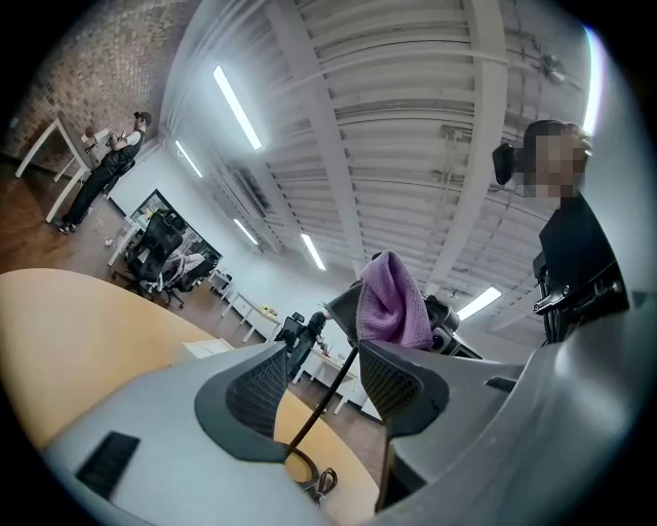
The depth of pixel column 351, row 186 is 2.12 metres.
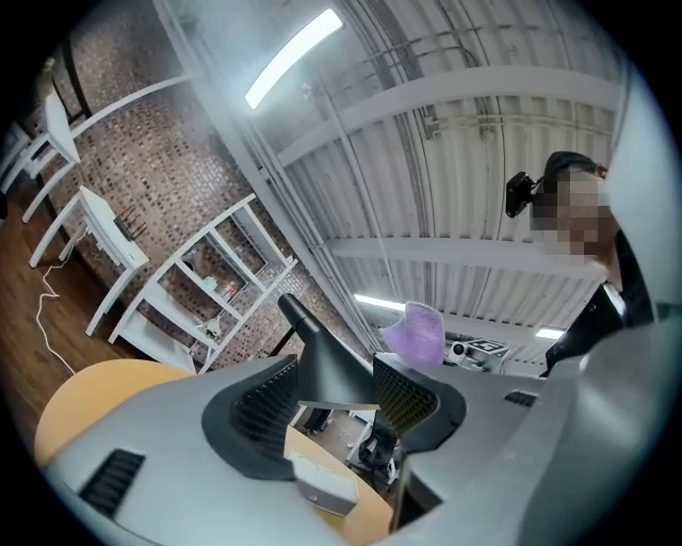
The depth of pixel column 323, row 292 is 3.42 metres.
